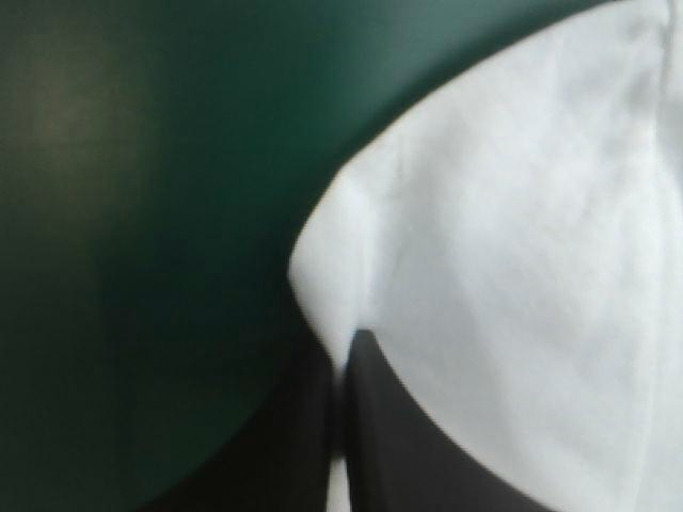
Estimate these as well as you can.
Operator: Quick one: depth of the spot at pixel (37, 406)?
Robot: 13.2 centimetres
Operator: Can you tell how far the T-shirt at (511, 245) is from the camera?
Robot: 12.2 centimetres
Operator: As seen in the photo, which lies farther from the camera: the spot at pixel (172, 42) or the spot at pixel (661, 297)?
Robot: The spot at pixel (661, 297)
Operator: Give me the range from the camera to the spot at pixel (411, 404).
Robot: 8.5 centimetres
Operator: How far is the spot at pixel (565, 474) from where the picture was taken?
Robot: 14.2 centimetres
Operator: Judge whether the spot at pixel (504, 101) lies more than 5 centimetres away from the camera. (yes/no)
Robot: Yes
